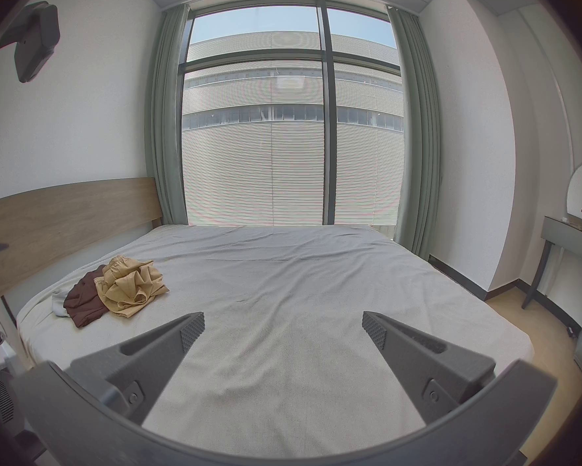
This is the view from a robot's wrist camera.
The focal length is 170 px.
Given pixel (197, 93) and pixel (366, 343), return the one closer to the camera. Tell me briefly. Going with pixel (366, 343).
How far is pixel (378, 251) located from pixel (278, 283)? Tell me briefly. Approximately 63.0 centimeters.
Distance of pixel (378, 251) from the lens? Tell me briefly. Approximately 93.0 centimeters.
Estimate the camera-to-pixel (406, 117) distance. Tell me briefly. Its depth is about 119.6 centimeters.
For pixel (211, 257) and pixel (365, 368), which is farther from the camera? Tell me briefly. Pixel (211, 257) sits farther back.
